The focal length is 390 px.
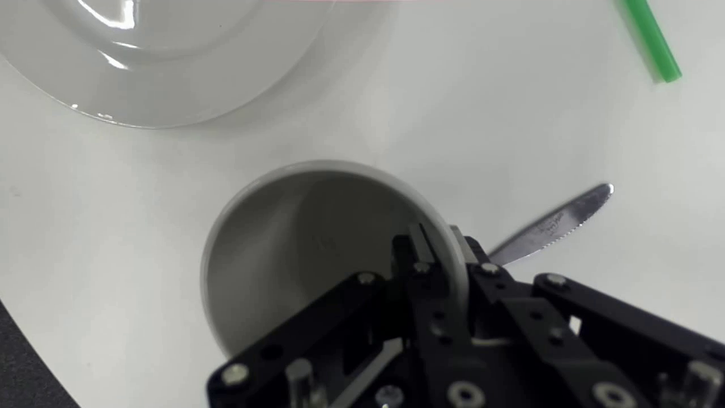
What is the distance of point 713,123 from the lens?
0.738 ft

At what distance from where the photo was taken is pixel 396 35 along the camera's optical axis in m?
0.234

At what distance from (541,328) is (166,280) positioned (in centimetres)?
27.4

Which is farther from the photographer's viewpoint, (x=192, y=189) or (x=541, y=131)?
(x=192, y=189)

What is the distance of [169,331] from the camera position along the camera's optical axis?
0.300m

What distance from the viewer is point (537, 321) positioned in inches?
3.68

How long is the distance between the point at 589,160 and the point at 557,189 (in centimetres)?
2.5

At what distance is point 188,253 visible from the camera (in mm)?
283

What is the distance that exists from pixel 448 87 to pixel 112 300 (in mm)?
291

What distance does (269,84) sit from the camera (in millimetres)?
223

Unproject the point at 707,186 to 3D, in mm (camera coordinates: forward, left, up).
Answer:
(233, -211, 10)

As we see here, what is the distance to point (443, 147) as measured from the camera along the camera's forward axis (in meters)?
0.245

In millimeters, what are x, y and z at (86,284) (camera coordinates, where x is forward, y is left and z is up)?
(299, 208, -62)

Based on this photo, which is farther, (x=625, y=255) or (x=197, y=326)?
(x=197, y=326)

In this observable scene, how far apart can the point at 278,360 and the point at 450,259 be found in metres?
0.067

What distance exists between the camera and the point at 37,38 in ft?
0.789

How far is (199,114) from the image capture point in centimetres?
23.2

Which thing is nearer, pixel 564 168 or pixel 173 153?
pixel 564 168

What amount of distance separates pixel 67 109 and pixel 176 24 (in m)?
0.105

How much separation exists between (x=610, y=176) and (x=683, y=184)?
0.137 feet

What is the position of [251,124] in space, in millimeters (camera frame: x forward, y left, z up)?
(257, 69, 52)
